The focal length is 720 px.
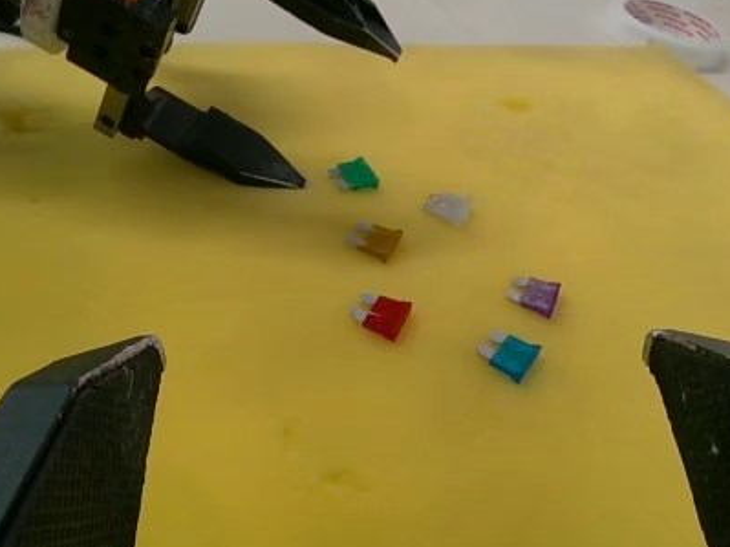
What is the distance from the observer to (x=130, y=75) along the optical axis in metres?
0.26

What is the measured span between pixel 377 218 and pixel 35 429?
0.800 feet

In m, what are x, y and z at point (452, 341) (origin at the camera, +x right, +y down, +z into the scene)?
(0.031, 0.024, 0.257)

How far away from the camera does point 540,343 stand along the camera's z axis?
0.869ft

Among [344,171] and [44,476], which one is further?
[344,171]

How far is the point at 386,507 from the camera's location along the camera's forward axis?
0.20m

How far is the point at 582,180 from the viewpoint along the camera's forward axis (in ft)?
1.20

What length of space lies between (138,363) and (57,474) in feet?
0.09

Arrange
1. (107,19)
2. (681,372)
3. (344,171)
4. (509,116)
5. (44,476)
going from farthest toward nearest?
(509,116) > (344,171) > (107,19) > (681,372) > (44,476)

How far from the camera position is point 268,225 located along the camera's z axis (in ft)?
0.94

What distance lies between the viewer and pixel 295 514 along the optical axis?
0.19 meters

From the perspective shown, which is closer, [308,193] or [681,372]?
[681,372]

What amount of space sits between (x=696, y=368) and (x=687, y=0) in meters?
0.75

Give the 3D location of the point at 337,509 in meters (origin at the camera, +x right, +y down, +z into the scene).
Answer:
(-0.007, 0.065, 0.197)

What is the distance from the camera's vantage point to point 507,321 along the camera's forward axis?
0.888 feet

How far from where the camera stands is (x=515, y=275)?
0.29m

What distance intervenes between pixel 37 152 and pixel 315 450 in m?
0.18

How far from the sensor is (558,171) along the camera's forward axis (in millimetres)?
367

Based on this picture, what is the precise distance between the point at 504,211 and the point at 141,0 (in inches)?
6.81

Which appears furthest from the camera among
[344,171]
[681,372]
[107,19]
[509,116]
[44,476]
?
[509,116]

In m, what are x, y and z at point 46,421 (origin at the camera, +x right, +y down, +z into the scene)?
(-0.030, 0.014, 0.068)

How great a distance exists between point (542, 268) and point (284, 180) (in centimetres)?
11.3
